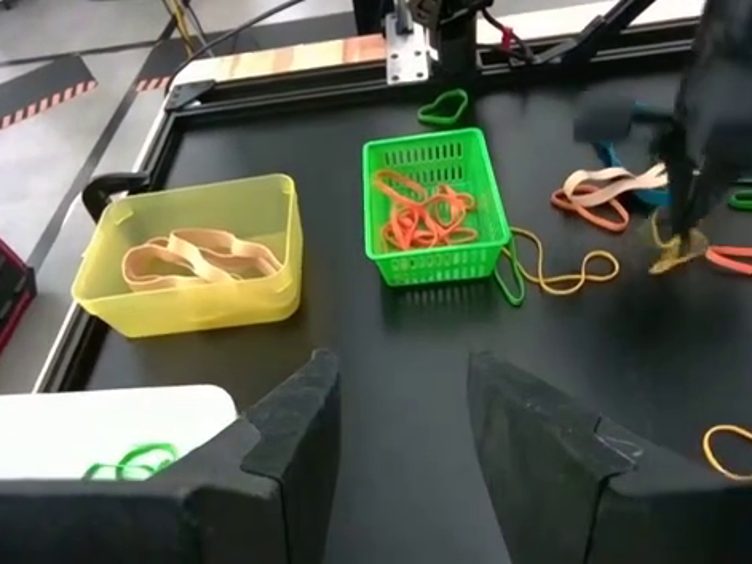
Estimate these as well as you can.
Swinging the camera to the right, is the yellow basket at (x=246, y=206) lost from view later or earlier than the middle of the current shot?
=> earlier
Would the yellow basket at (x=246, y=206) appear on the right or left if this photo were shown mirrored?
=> right
